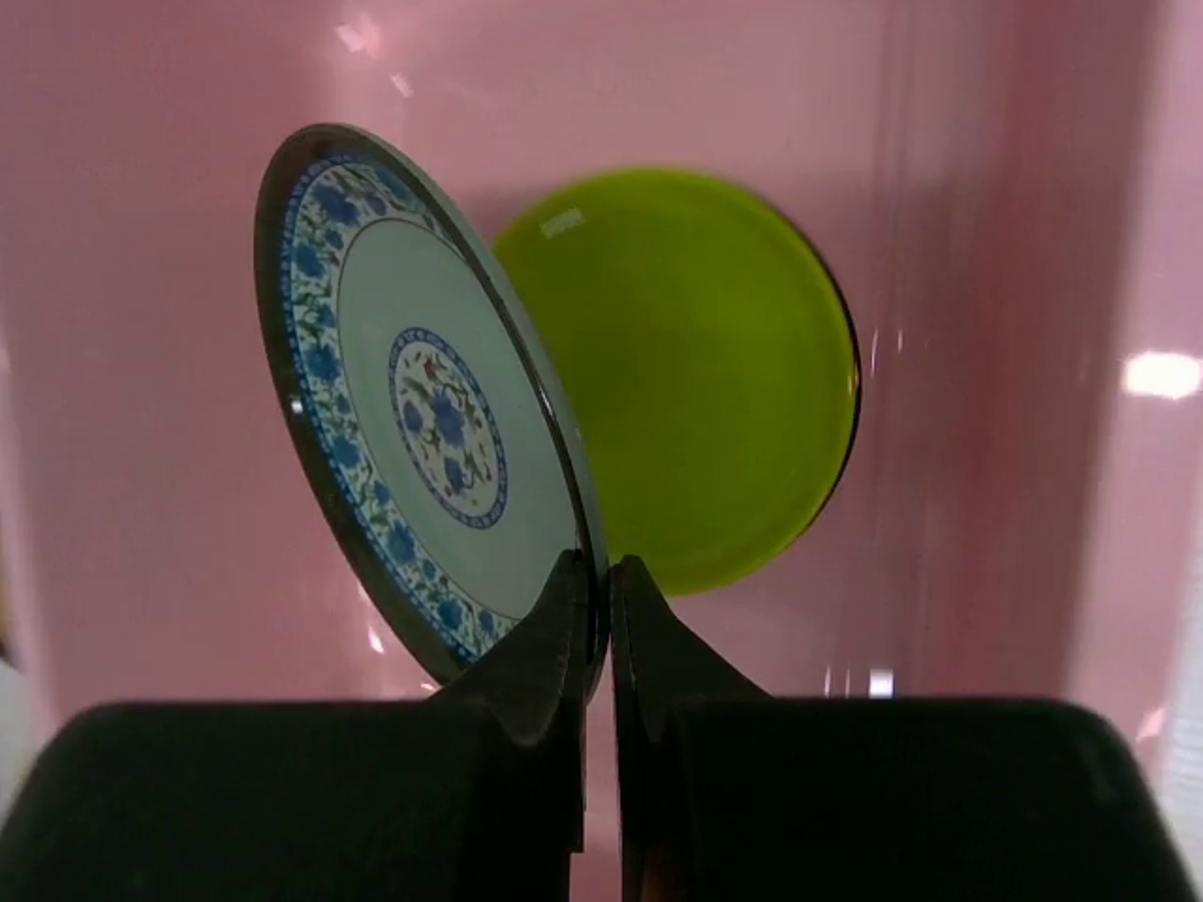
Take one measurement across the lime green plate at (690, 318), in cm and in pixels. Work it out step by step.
Physical span ≈ 14.2 cm
Edges: (627, 169), (775, 553)
Span in pixels = √((775 − 627)² + (553 − 169)²) = 412 px
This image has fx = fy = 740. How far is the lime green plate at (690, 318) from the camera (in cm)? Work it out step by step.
Depth = focal length × physical span / span in pixels = 740 × 14.2 / 412 = 25.5 cm
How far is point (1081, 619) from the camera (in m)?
0.25
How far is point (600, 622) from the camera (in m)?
0.10
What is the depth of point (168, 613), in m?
0.28
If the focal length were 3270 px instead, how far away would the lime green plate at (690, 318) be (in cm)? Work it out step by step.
Depth = focal length × physical span / span in pixels = 3270 × 14.2 / 412 = 112.7 cm
